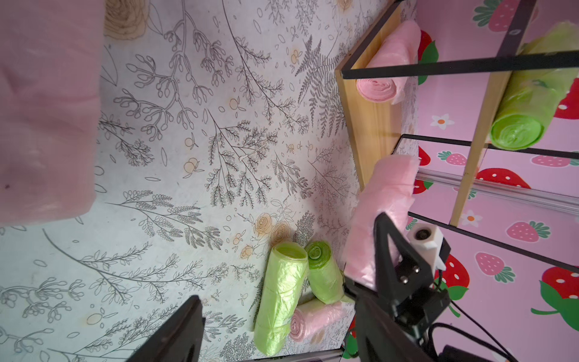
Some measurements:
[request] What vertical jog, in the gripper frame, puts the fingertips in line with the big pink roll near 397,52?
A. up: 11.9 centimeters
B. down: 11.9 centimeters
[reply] A
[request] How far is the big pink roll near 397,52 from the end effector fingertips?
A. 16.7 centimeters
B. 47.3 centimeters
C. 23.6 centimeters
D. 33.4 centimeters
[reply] D
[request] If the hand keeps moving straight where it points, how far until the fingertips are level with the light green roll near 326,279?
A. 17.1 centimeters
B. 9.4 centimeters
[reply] A
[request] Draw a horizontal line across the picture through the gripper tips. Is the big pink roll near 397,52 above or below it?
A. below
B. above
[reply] B
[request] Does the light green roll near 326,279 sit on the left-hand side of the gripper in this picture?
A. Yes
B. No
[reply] B
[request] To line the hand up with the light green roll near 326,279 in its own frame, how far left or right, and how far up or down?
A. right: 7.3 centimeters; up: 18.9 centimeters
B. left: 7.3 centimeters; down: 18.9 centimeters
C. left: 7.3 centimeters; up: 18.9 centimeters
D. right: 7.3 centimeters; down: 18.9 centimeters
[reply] D
